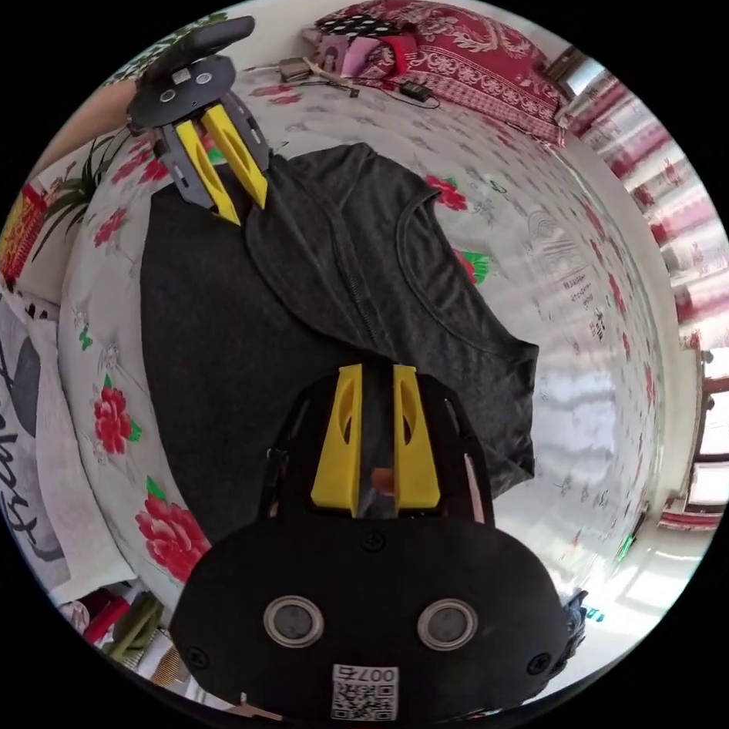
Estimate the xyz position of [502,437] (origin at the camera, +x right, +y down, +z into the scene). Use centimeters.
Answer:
(17.4, 8.9, 22.9)

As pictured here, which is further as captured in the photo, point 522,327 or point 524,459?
point 522,327

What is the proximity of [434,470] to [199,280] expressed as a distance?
269mm

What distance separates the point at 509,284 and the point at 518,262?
0.219ft

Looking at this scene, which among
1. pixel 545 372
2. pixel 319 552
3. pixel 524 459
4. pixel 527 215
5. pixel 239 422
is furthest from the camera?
pixel 527 215

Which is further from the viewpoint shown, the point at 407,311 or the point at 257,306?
the point at 407,311

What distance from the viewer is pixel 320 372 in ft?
0.66

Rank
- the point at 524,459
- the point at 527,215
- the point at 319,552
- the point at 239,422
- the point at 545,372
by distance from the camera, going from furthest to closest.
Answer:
the point at 527,215
the point at 545,372
the point at 524,459
the point at 239,422
the point at 319,552

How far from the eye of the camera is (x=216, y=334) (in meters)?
0.18

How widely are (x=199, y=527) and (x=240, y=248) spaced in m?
0.31

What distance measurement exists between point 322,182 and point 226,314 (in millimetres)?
216

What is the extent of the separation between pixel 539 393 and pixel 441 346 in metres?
0.19

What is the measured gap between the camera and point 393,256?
236 mm

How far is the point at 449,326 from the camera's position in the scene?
23.6cm

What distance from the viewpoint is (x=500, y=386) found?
0.786 ft

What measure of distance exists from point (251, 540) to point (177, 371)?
0.21 meters

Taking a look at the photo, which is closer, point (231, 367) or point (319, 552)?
point (319, 552)

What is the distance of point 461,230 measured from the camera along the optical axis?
10.75 inches

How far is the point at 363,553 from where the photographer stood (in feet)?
0.13

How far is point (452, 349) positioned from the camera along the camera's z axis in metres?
0.23

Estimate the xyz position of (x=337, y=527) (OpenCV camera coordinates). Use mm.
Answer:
(-7, 42, 46)

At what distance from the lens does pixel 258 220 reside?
0.21 metres

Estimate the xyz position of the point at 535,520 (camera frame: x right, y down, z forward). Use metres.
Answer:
(0.289, 0.257, 0.231)
